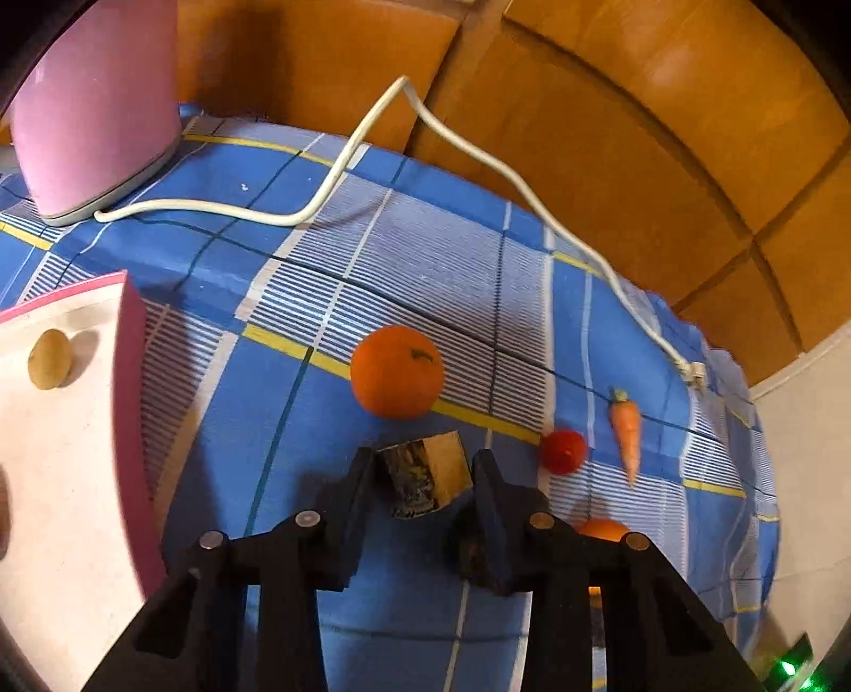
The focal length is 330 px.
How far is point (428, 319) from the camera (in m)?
0.177
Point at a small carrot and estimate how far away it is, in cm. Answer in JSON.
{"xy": [625, 431], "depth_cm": 19.0}
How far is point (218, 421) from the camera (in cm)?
11.4
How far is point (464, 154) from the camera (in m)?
0.248
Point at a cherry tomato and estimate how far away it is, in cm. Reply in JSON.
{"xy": [562, 452], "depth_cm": 15.6}
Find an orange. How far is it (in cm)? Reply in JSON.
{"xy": [398, 371], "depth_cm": 12.2}
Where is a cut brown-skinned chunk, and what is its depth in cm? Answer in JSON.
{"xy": [425, 473], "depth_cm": 10.7}
